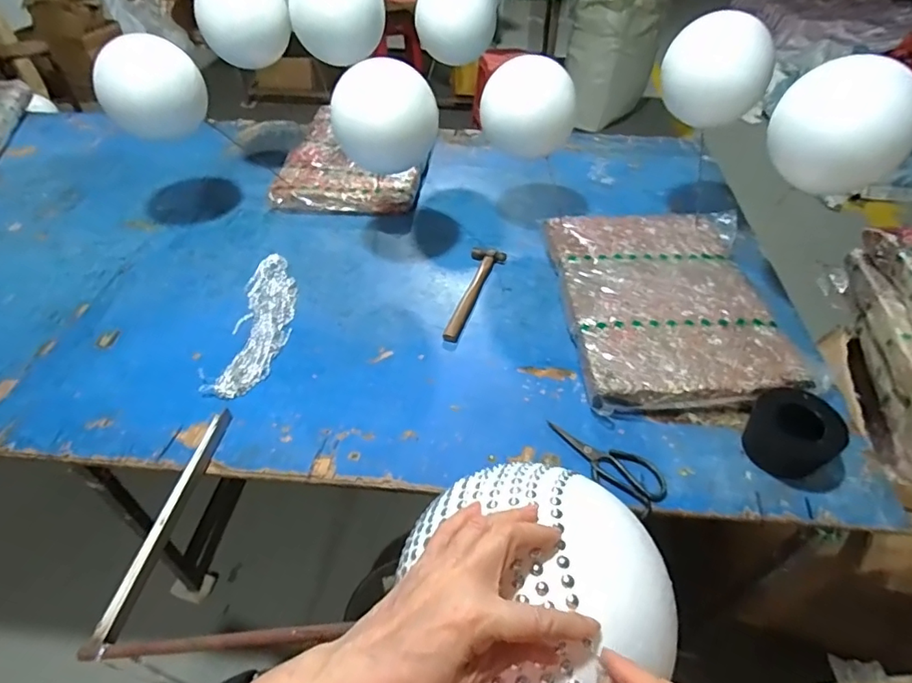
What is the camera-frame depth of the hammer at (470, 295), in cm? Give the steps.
Opposite edges: (496, 249), (443, 340)
True span across the line of sight ~ 20.6 cm
Span in pixels = sqrt((496 - 443)**2 + (340 - 249)**2) = 105 px
Focal length ~ 520 px
Depth = focal length * true span / span in pixels = 520 * 20.6 / 105 = 102.0 cm
